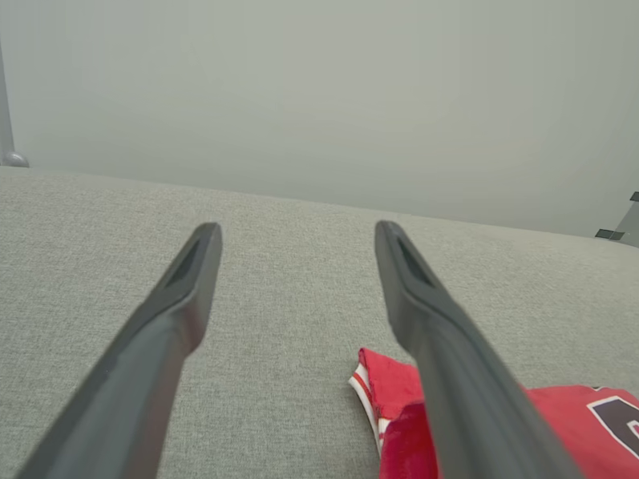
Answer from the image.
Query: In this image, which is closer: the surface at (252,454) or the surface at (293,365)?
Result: the surface at (252,454)
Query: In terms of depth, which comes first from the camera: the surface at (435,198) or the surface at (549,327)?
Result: the surface at (549,327)
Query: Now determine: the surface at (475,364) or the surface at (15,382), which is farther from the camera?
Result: the surface at (15,382)
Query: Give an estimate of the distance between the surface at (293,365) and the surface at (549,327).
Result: 0.244 meters
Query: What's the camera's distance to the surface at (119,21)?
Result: 0.532 meters
